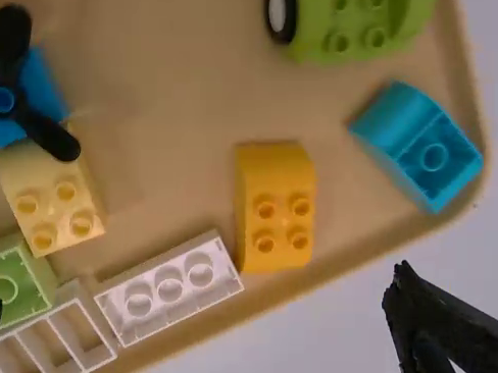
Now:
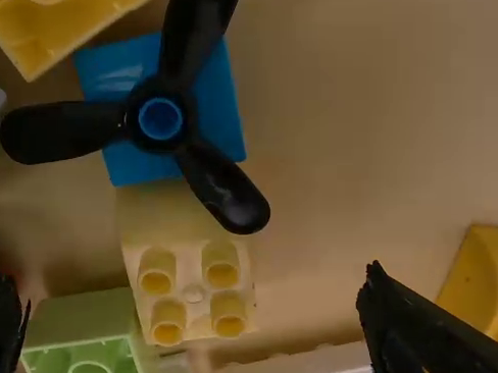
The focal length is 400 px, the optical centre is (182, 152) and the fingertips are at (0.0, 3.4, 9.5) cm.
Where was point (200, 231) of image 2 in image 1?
[49, 171]
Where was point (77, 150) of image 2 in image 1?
out of view
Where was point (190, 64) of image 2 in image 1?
[12, 67]
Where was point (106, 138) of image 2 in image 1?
out of view
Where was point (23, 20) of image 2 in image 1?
out of view
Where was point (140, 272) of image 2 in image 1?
[16, 201]
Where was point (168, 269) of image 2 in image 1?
[34, 197]
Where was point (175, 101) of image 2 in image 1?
[7, 87]
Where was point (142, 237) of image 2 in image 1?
[14, 180]
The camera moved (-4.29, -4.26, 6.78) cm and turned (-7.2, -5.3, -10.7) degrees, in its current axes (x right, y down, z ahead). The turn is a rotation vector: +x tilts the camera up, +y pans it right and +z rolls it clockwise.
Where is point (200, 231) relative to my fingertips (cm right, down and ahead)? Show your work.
In image 1: (49, 171)
Lens distortion: small
Without the rotation = (49, 171) rotated by (7.2, 5.3, 10.7) degrees = (92, 100)
Shift in y = 100 - 231 = -131 px
Pixels from centre = 100 - 152 = -52 px
Depth = (focal length × move down - pixels from centre × move ahead) / shift = (400 × (-4.26) - (-52) × 6.78) / (-131) = (-1704 - (-352.56)) / (-131) = -1351.44 / (-131) = 10.3 cm
Right of the camera = (x - centre x) × depth / focal length = (200 - 182) × 10.3 / 400 = 0.5 cm
Down from the camera = (y - centre y) × depth / focal length = (231 - 152) × 10.3 / 400 = 2.0 cm
Offset = (right, down, depth) - fingertips = (0.5, 2.0, 10.3) - (0.0, 3.4, 9.5) = (0.5, -1.4, 0.8) cm
Would the fingertips close on that exact spot? maybe
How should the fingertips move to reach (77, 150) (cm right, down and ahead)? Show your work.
In image 1: out of view, so can't triangulate
Depth by eye ≈ 8.5 cm
Right of the camera = (x - centre x) × depth / focal length = (77 - 182) × 8.5 / 400 = -2.2 cm
Down from the camera = (y - centre y) × depth / focal length = (150 - 152) × 8.5 / 400 = 0.0 cm
Offset = (right, down, depth) - fingertips = (-2.2, 0.0, 8.5) - (0.0, 3.4, 9.5) = (-2.2, -3.4, -1.0) cm
Would the fingertips close on that exact spot? no
